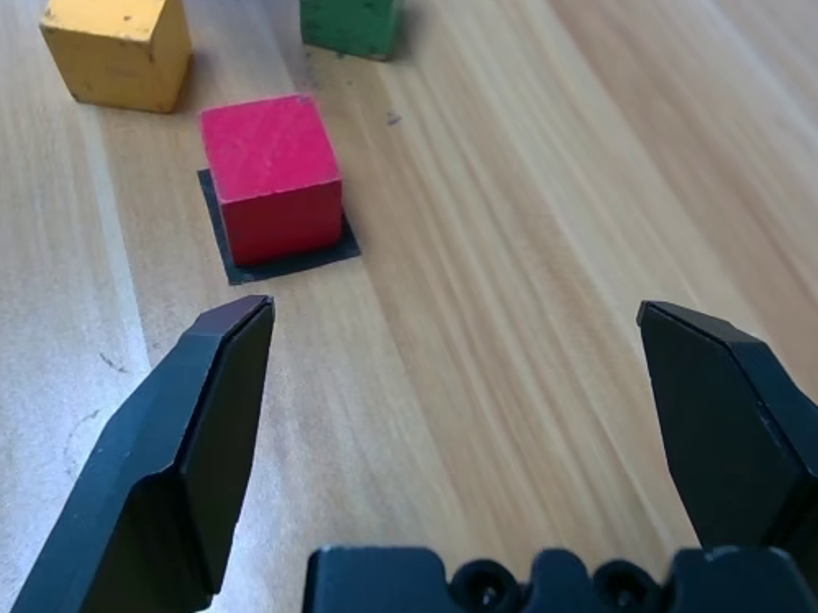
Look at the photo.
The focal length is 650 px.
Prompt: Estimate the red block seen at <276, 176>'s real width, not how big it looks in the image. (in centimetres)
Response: 4.0

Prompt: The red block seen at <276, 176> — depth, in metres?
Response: 0.208

